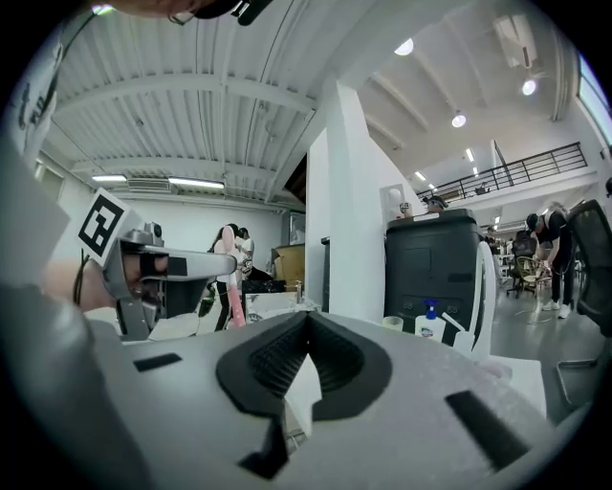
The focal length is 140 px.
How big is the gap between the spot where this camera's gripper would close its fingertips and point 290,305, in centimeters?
114.6

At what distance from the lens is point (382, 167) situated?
2.394 meters

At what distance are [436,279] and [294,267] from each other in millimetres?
1424

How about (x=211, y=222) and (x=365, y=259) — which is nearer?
(x=365, y=259)

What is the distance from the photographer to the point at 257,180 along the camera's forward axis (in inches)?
124.66

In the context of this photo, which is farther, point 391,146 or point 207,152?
point 391,146

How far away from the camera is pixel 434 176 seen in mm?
4646

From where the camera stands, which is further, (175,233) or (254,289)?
(175,233)

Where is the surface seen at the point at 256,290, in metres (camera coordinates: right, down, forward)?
(-0.561, 0.555, 1.517)

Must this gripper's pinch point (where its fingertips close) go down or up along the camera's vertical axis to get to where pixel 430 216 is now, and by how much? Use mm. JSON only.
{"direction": "up", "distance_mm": 171}

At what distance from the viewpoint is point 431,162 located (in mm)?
4097

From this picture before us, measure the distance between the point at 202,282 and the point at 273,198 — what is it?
13.014 feet

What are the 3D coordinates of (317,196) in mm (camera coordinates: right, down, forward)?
(139, -556, 1766)

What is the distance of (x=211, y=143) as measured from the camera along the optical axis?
6.137 feet

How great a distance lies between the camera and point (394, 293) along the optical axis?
2.431ft

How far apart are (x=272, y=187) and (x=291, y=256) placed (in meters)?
1.968

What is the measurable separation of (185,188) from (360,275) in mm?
4668

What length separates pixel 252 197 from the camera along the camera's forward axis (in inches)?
156.20

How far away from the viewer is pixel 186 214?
319.8cm

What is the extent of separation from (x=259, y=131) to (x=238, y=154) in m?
0.716

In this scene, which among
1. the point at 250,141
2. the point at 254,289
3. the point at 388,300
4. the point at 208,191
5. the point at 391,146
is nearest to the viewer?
the point at 388,300

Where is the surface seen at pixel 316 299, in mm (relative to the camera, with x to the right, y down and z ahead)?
(111, 643, 1524)

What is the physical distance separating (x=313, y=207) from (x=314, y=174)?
46.6 centimetres

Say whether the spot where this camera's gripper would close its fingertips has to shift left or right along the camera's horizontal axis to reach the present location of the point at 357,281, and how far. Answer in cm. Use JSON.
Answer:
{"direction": "right", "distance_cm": 24.7}

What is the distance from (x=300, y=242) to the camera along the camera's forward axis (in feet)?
8.346

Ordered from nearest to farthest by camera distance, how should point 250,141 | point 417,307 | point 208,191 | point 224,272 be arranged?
point 224,272 < point 417,307 < point 250,141 < point 208,191

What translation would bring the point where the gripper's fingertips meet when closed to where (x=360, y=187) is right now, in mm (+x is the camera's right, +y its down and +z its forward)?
(298, -348, 632)
